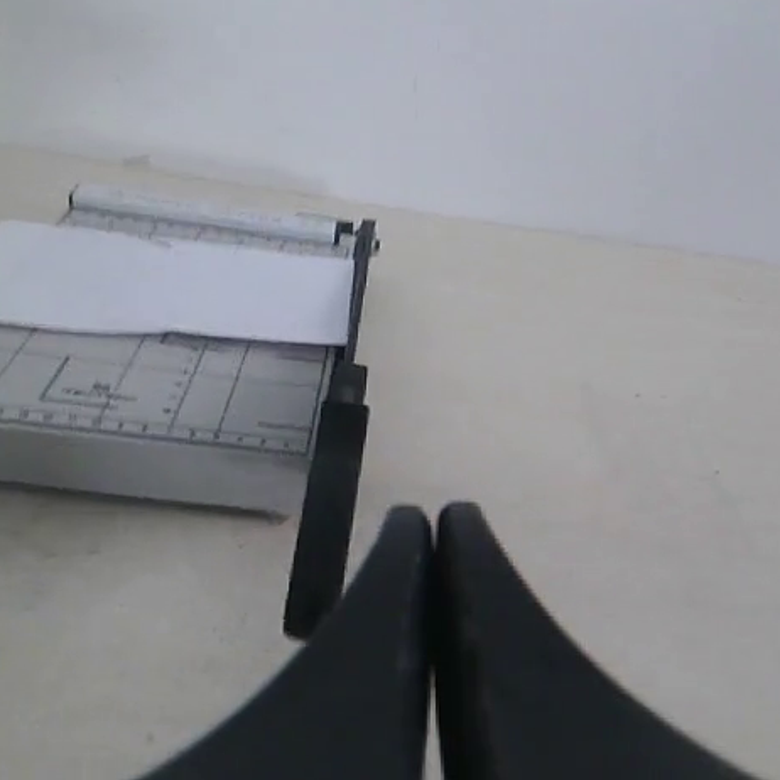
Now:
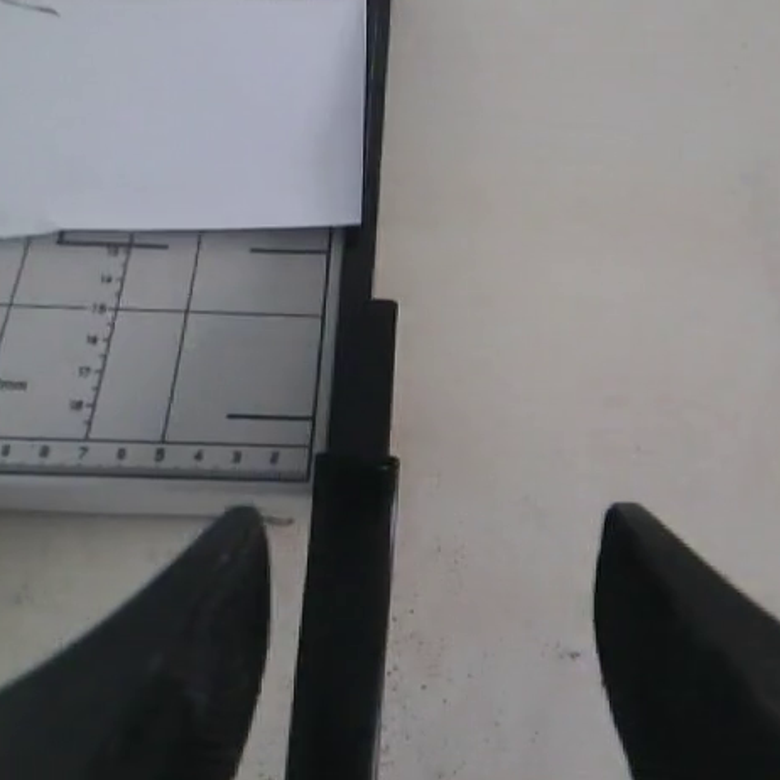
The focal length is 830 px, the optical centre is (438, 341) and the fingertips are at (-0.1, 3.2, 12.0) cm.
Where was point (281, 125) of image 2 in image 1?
[300, 304]
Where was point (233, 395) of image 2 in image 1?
[262, 415]
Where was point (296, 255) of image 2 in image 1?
[305, 361]
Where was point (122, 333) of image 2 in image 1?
[196, 383]
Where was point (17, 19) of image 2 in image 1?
[149, 247]
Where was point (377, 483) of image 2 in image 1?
[357, 416]
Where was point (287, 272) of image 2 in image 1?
[299, 368]
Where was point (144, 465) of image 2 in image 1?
[206, 439]
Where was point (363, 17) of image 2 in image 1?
[352, 267]
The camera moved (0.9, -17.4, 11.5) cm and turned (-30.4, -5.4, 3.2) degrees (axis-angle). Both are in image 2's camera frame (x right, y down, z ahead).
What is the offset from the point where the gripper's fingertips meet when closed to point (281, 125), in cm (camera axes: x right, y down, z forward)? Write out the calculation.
In image 1: (300, 304)
Lens distortion: small
With the camera's turn undone = (300, 304) rotated by (30.4, 5.4, -3.2) degrees = (347, -185)
Shift in y = -185 − 125 = -310 px
Pixels from centre = -185 − 341 = -526 px
Depth = (focal length × move down − pixels from centre × move ahead) / shift = (830 × (-17.4) − (-526) × 11.5) / (-310) = (-14442 − (-6049)) / (-310) = -8393 / (-310) = 27.1 cm
Right of the camera = (x − centre x) × depth / focal length = (281 − 438) × 27.1 / 830 = -5.1 cm
Down from the camera = (y − centre y) × depth / focal length = (125 − 341) × 27.1 / 830 = -7.1 cm
Offset = (right, down, depth) − fingertips = (-5.1, -7.1, 27.1) − (-0.1, 3.2, 12.0) = (-5.0, -10.3, 15.1) cm
Would closing now pinch that exact spot? no
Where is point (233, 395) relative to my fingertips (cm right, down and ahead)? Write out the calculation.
In image 1: (262, 415)
Lens distortion: small
With the camera's turn undone = (262, 415) rotated by (30.4, 5.4, -3.2) degrees = (323, -40)
Shift in y = -40 − 395 = -435 px
Pixels from centre = -40 − 341 = -381 px
Depth = (focal length × move down − pixels from centre × move ahead) / shift = (830 × (-17.4) − (-381) × 11.5) / (-435) = (-14442 − (-4381.5)) / (-435) = -10060.5 / (-435) = 23.1 cm
Right of the camera = (x − centre x) × depth / focal length = (233 − 438) × 23.1 / 830 = -5.7 cm
Down from the camera = (y − centre y) × depth / focal length = (395 − 341) × 23.1 / 830 = 1.5 cm
Offset = (right, down, depth) − fingertips = (-5.7, 1.5, 23.1) − (-0.1, 3.2, 12.0) = (-5.6, -1.7, 11.1) cm
Would closing now pinch that exact spot? no
